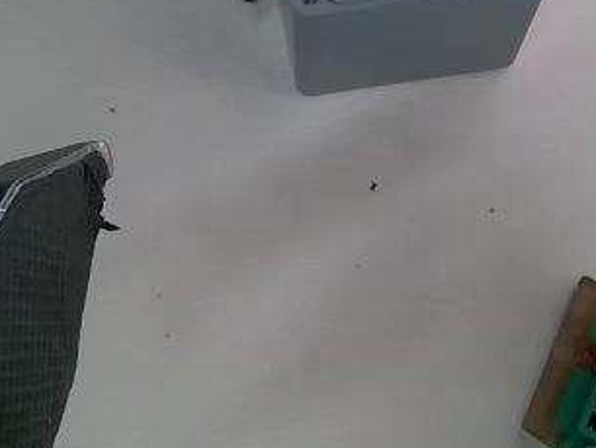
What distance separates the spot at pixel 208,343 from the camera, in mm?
199
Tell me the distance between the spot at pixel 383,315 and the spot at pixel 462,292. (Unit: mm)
21
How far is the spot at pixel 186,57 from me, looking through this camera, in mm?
232
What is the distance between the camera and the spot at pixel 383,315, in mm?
201
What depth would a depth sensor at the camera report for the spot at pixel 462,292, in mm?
202
